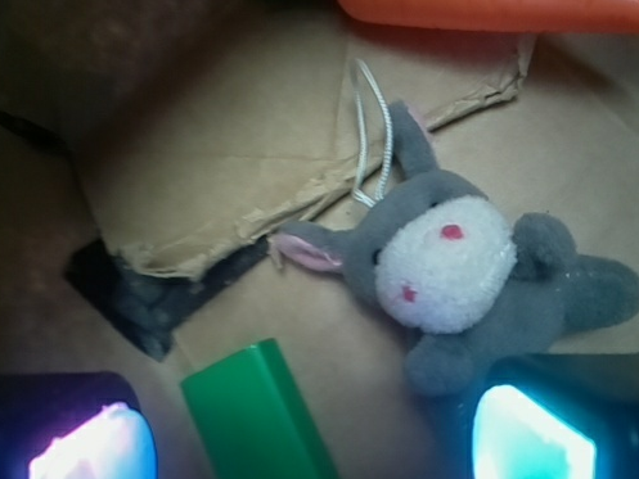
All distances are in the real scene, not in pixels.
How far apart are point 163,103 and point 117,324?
8.3cm

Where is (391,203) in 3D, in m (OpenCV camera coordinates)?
(0.017, -0.009, 0.104)

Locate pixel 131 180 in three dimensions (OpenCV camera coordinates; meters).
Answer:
(-0.069, -0.022, 0.151)

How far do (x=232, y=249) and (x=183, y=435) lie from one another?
0.215 feet

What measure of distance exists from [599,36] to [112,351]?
0.605ft

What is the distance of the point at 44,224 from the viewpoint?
136 mm

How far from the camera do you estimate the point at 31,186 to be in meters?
0.138

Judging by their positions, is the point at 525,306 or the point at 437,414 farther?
the point at 437,414

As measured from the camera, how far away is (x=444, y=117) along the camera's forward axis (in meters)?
0.131

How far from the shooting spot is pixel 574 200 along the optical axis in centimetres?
12.5

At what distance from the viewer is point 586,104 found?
12.8cm

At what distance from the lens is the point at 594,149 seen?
126 millimetres

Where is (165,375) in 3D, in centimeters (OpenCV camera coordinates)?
(-5.2, 4.6, 14.0)

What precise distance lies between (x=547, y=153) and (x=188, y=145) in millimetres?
117

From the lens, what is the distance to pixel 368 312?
0.131m

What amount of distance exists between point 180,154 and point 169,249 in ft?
0.126

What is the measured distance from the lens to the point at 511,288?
0.095 m

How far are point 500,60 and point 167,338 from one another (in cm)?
14.0

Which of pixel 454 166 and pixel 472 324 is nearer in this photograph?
pixel 472 324

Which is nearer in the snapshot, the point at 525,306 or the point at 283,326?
the point at 525,306

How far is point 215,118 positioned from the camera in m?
0.151
